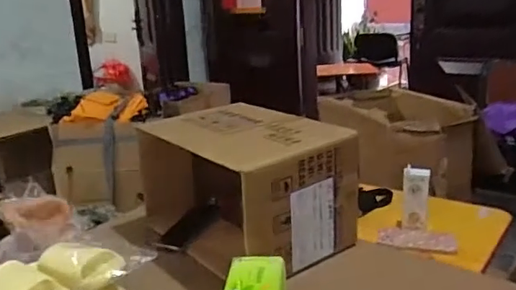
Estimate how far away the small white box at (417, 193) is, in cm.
113.1
